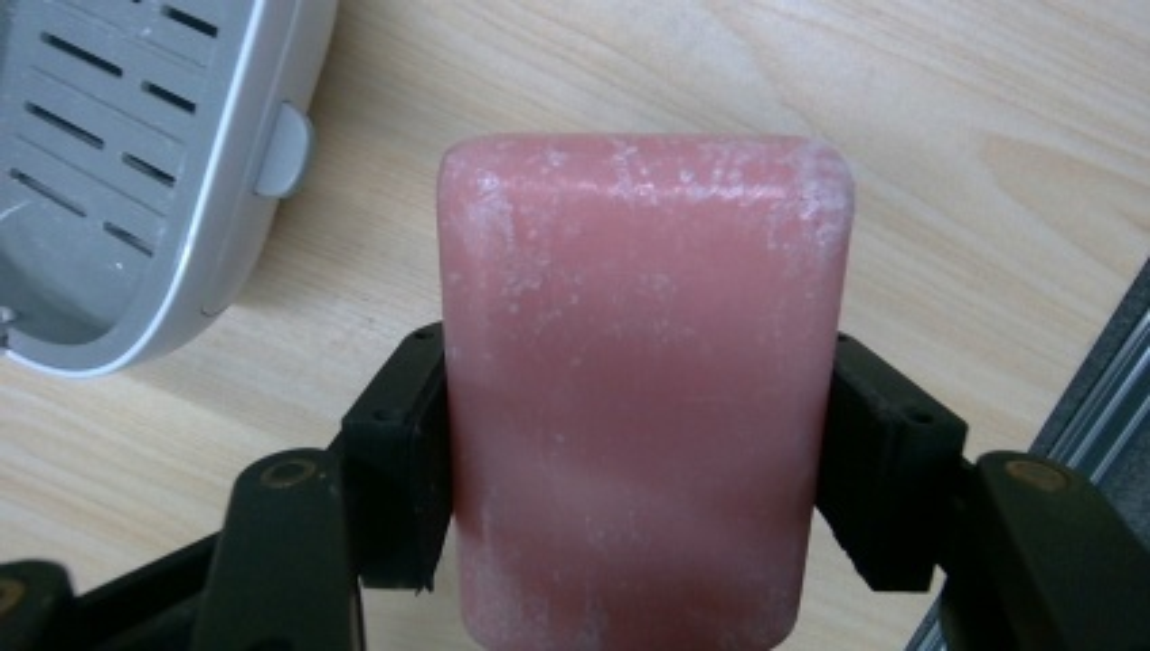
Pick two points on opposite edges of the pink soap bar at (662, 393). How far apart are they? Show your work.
True size ~ 4.9 cm
Endpoints: (448, 393), (825, 393)
Apparent size = 825 - 448 = 377 px
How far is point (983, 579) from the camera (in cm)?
6.3
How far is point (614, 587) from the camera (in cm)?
8.1
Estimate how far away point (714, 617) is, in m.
0.082
